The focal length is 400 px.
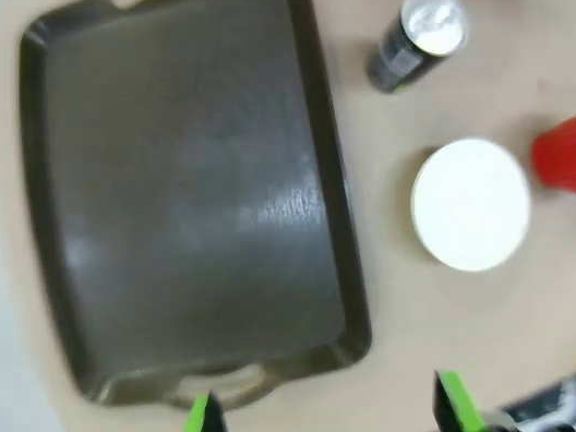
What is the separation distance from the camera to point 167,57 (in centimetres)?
30.9

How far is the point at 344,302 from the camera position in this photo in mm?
332

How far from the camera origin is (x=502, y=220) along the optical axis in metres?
0.34

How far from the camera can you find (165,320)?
32.0 centimetres

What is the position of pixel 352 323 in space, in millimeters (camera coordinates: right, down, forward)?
(56, 93, 330)

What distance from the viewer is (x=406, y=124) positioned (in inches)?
14.14

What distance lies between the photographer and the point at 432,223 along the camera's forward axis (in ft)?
1.11

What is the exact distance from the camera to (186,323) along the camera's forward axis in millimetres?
322

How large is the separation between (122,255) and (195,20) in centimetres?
21.1

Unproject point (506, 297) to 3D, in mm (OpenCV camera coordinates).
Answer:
(226, 82, 361)

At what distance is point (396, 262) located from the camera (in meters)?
0.36

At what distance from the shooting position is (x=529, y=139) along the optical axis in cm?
35.5

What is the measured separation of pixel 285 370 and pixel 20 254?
0.873 ft

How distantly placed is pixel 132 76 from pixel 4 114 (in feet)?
0.43

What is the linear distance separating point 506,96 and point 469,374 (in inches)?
11.54

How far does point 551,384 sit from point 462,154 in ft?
0.94

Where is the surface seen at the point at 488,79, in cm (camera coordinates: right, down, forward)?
(20.4, -14.4, 35.6)

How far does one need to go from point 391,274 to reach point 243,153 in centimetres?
17.7
